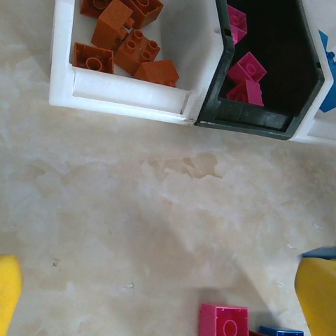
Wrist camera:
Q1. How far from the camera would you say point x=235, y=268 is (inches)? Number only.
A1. 9.9

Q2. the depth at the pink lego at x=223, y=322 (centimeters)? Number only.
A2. 20.9

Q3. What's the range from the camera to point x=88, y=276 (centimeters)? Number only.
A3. 19.3

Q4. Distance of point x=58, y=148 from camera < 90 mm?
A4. No

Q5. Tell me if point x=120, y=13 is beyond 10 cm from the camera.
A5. Yes

